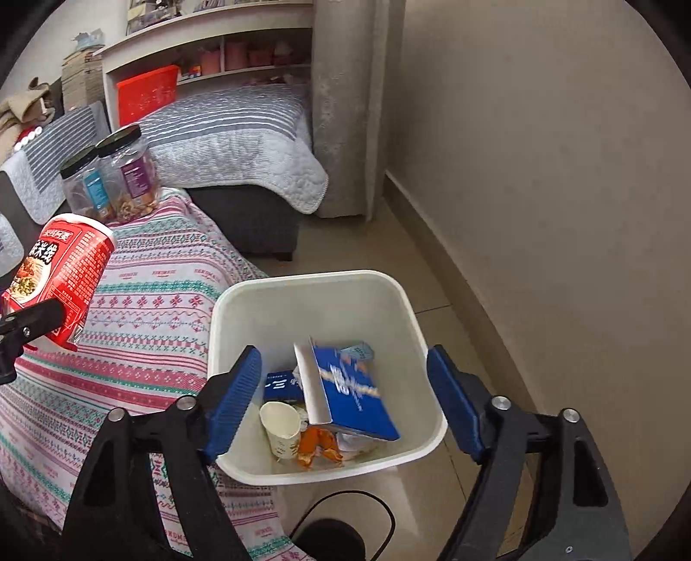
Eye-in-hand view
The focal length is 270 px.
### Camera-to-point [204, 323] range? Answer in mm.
Depth: 268 millimeters.

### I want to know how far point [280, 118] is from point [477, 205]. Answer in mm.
Somewhere around 450 millimeters.

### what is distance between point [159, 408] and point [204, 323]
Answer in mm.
roughly 112 millimeters

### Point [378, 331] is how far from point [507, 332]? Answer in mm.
It comes to 316 millimeters.

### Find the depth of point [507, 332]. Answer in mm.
Looks like 479 millimeters.

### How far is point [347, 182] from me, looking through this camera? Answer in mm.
Close to 685 millimeters.

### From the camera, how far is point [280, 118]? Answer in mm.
Around 440 millimeters.

